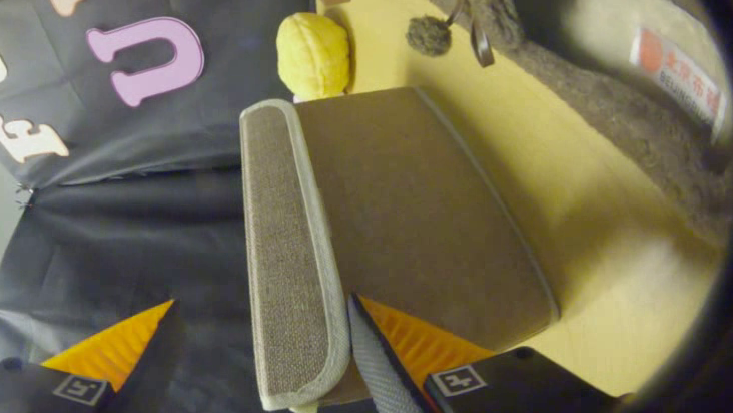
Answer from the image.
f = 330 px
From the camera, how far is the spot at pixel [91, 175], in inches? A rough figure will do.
The spot at pixel [91, 175] sits about 38 in away.
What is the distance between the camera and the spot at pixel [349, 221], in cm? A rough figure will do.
About 20 cm.
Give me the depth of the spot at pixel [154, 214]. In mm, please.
Looks like 892 mm.
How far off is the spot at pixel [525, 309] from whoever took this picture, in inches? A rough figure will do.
Its depth is about 7 in.
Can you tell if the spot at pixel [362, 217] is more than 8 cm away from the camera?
Yes
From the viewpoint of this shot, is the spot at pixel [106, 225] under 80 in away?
Yes
